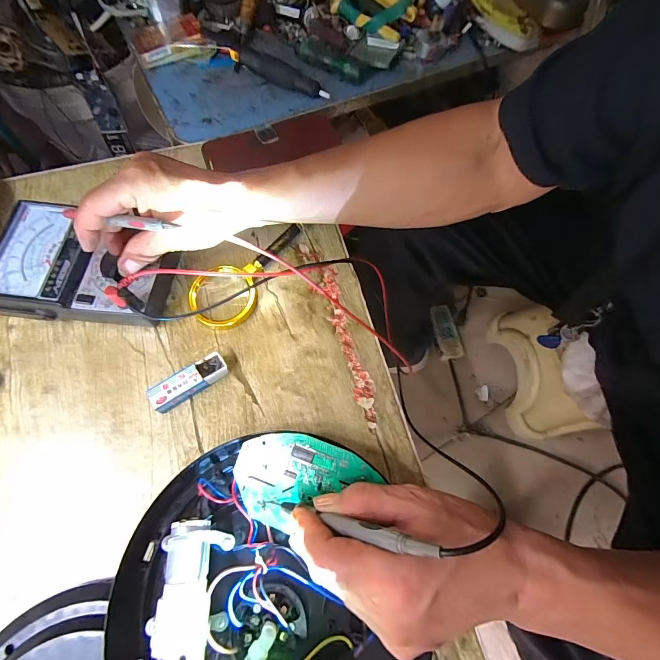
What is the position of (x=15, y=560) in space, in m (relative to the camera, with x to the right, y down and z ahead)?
(-0.260, 0.191, 0.298)

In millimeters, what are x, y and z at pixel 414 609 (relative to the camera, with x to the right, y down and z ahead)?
(43, 144, 185)

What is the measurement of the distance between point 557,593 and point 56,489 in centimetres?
38.9

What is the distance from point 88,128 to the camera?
27.77 inches

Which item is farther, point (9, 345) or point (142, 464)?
point (9, 345)

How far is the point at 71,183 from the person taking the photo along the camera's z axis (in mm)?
440

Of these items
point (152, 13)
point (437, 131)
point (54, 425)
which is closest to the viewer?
point (437, 131)

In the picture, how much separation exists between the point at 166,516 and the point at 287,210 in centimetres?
27.7

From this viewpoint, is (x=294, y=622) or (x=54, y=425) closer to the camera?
(x=294, y=622)

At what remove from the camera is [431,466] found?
750 mm

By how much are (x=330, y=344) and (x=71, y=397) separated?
10.04 inches

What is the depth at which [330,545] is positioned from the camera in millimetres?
206

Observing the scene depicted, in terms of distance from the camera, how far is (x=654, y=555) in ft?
0.788

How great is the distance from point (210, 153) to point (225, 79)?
0.588ft

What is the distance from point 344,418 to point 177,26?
601 mm

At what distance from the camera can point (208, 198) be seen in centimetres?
29.8

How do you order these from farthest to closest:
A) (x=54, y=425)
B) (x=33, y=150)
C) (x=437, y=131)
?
(x=33, y=150) > (x=54, y=425) > (x=437, y=131)

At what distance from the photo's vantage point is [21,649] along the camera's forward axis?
0.864 feet

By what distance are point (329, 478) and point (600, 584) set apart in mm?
175

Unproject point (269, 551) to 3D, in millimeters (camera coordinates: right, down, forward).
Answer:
(-45, 166, 269)

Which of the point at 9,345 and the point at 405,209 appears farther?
the point at 9,345

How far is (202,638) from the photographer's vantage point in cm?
23.7

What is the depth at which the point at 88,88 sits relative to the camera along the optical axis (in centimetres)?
65.0
